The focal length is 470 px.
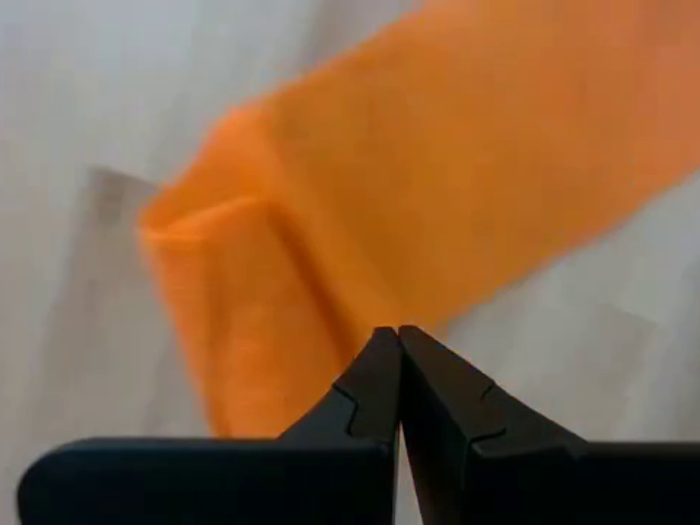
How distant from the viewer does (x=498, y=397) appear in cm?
6.9

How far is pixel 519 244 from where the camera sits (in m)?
0.170

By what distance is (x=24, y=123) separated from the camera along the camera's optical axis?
160mm

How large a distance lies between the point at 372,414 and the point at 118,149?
14.0 centimetres

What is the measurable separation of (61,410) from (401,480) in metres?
0.129

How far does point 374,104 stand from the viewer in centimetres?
16.2

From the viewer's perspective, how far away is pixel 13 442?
0.173 meters

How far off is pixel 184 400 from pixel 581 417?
0.150 metres

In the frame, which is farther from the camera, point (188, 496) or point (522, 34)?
point (522, 34)

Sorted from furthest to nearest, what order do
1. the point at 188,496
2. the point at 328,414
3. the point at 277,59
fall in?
the point at 277,59, the point at 328,414, the point at 188,496

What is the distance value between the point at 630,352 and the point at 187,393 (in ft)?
0.548

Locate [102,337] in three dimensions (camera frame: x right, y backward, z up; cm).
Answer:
(-8.8, -16.9, -2.7)

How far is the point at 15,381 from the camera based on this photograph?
0.559 feet

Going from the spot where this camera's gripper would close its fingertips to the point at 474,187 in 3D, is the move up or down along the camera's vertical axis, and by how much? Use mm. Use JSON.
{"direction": "up", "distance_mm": 47}

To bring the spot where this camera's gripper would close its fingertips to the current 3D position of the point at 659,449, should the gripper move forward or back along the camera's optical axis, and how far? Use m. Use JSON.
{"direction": "back", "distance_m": 0.075}

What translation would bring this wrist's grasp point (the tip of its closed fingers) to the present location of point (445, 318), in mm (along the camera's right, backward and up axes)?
(23, -63, -1)

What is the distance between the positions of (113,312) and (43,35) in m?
0.095

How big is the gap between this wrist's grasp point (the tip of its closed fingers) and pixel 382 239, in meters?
0.065

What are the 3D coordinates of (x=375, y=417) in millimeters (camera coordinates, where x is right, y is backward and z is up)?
(3, -63, -21)

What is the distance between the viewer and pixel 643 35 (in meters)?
0.163

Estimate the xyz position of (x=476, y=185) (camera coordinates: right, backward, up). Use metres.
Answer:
(0.045, -0.167, 0.027)

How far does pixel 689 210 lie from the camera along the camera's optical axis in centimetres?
17.1

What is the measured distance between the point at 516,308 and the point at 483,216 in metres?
0.037

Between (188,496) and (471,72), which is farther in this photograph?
(471,72)

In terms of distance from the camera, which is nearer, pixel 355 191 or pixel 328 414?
pixel 328 414

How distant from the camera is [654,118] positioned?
6.54 inches

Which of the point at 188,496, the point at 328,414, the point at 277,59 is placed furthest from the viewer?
the point at 277,59
